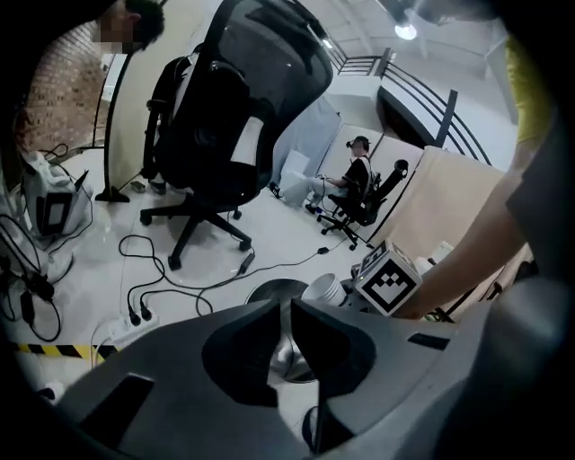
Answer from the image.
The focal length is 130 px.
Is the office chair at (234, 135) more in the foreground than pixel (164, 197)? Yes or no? Yes.
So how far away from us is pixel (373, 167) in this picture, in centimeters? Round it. 192
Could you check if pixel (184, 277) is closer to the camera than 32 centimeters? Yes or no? No.
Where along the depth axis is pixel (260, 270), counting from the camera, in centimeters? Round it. 71
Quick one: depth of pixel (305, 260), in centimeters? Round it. 95
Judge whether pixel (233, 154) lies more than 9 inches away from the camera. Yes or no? Yes.
